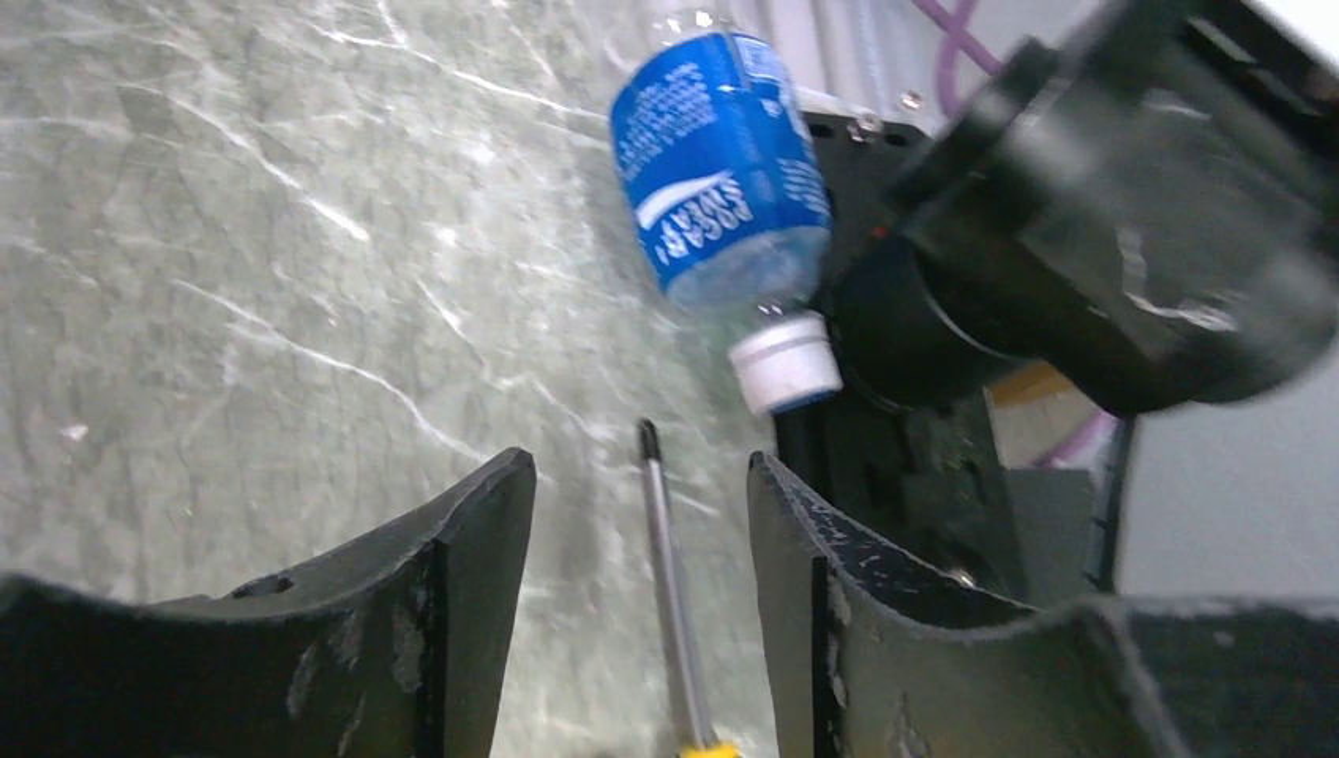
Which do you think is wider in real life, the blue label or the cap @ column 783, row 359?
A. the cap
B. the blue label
B
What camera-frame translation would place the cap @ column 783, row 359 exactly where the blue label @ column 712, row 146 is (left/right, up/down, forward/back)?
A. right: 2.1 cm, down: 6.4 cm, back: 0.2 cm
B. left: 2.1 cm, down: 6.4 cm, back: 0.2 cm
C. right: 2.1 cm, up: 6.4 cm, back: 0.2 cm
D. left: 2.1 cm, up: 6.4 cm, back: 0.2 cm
D
